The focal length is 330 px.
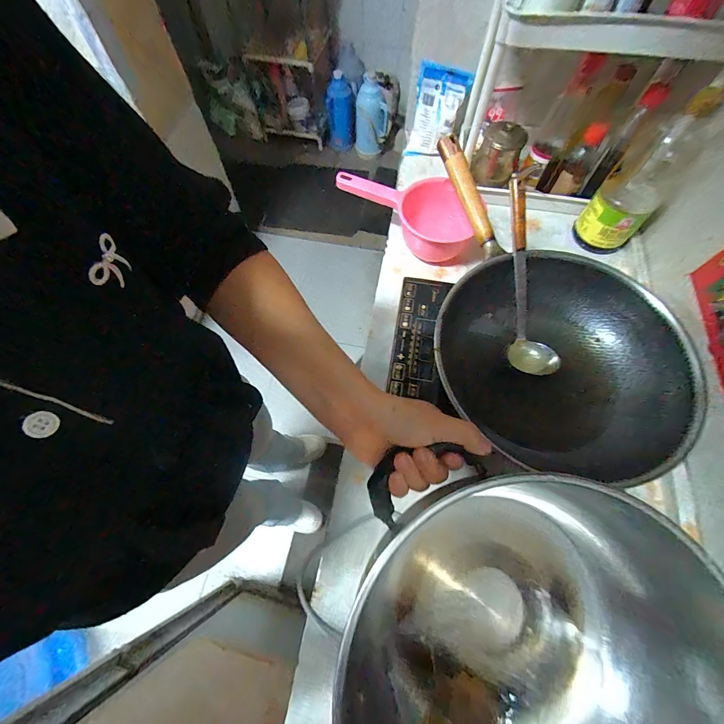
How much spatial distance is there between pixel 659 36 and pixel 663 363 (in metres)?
0.434

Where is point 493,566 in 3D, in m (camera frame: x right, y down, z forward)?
(0.147, 0.227, 0.365)

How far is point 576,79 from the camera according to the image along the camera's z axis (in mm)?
534

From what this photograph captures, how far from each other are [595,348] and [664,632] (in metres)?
0.342

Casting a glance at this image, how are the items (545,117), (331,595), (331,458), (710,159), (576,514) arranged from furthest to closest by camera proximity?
(331,458) → (545,117) → (710,159) → (331,595) → (576,514)

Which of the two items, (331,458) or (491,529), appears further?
(331,458)

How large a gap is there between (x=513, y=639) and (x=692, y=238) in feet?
2.084

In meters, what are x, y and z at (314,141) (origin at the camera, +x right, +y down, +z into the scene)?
(-0.243, -1.139, 1.693)

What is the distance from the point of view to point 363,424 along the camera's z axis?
0.770ft

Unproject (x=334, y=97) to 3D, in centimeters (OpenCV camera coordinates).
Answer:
(-12.5, -122.0, 150.8)

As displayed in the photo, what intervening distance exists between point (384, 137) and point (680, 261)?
139.9 cm

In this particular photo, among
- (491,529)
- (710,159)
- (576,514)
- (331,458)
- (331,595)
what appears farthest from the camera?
(331,458)

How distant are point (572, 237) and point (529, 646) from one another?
0.676 m

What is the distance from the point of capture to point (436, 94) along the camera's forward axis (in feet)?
2.228

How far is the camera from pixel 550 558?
13.88 inches

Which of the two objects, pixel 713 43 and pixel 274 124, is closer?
pixel 713 43

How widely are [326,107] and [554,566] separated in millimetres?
1909

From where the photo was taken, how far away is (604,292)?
1.558 feet

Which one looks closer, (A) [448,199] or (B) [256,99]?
(A) [448,199]

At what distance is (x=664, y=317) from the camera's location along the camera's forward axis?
446 mm

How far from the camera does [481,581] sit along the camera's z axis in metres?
0.363

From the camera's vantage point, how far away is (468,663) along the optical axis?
334 millimetres

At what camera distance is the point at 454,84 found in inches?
26.05
